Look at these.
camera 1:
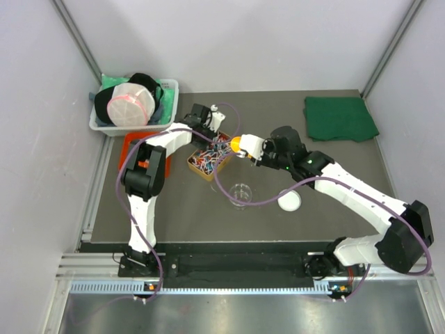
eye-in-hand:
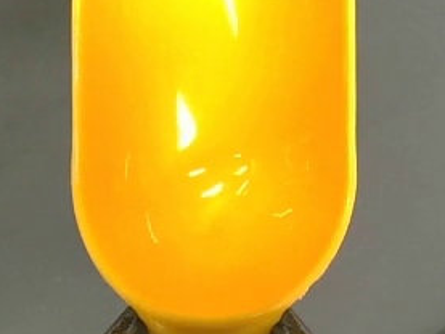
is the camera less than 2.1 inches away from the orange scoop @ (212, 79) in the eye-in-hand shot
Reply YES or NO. NO.
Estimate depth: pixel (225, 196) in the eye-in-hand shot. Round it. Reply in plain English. 5 inches or so.
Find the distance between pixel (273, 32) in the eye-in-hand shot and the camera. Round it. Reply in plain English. Pixel (273, 32) in the eye-in-hand shot sits about 5 inches away.
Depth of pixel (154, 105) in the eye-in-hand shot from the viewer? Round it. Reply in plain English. It's about 5 inches away.
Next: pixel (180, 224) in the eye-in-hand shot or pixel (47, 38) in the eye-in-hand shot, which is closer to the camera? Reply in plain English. pixel (180, 224) in the eye-in-hand shot
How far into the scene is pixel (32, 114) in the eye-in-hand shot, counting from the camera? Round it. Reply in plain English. It's roughly 12 inches from the lens.
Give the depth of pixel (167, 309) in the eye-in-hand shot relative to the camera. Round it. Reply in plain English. 5 inches from the camera.
